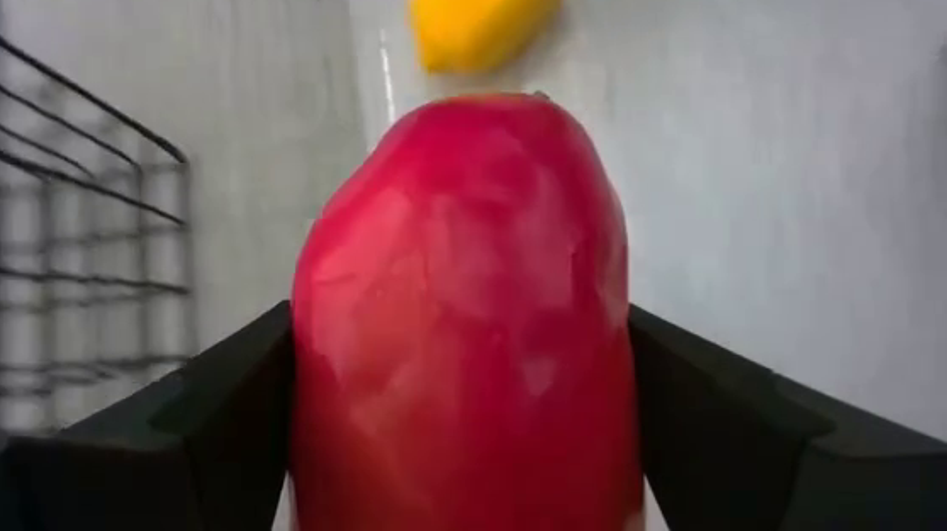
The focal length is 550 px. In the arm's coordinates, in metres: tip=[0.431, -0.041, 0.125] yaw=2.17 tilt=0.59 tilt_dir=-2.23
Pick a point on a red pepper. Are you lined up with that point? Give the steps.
Red pepper: pixel (465, 328)
Going straight down, the gripper lands at: (459, 326)
Offset right in the image ≈ 0.005 m
Offset up in the image ≈ -0.002 m
Image right, in the arm's axes = (cos(yaw), sin(yaw)) = (cos(2.17), sin(2.17)) = (-0.564, 0.826)
Image up, in the arm's axes = (-sin(yaw), cos(yaw)) = (-0.826, -0.564)
Move = offset right · image right + offset up · image up = 0.005 · (-0.564, 0.826) + (-0.002) · (-0.826, -0.564) = (-0.001, 0.005) m
Target = tip + move = (0.431, -0.041) + (-0.001, 0.005) = (0.430, -0.036) m
Length of the move = √((-0.001)² + 0.005²) = 0.005 m
Lined up (within 0.02 m)? 0.005 < 0.02, so yes
